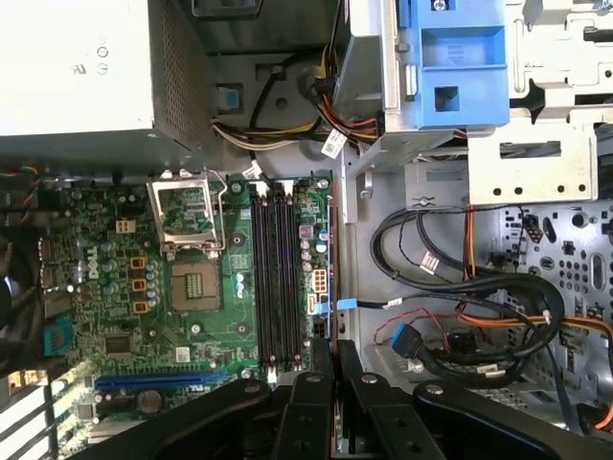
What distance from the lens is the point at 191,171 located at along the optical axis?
0.289 meters

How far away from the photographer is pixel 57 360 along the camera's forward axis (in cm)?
30.9

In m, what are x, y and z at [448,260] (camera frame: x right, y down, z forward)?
(0.111, 0.021, 0.296)

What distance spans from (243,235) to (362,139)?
12.3 cm

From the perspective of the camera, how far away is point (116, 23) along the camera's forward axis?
0.555ft

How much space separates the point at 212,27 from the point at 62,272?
232 mm

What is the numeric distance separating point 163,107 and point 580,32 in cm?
20.0

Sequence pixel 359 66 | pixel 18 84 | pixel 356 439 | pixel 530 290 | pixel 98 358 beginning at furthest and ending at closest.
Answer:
pixel 98 358 > pixel 530 290 > pixel 359 66 > pixel 18 84 > pixel 356 439

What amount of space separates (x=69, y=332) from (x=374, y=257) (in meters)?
0.264

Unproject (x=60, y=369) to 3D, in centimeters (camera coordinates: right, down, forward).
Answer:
(-20.3, 11.2, 30.8)

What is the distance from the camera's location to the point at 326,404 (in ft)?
0.321

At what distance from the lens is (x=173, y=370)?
319 millimetres

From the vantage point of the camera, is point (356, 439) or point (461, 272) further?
point (461, 272)

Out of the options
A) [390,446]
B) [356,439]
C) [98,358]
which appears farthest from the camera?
[98,358]

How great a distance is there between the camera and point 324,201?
317 millimetres

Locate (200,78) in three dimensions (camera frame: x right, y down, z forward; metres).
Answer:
(-0.075, -0.110, 0.265)

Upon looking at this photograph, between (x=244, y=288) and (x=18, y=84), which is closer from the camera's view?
(x=18, y=84)

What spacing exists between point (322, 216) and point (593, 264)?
0.188 metres

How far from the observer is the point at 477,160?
0.567 ft

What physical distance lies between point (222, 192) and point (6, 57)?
15.4 centimetres

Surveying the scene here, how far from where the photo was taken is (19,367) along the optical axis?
243 millimetres

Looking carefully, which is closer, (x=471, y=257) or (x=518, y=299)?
(x=471, y=257)

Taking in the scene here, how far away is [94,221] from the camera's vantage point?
1.024ft
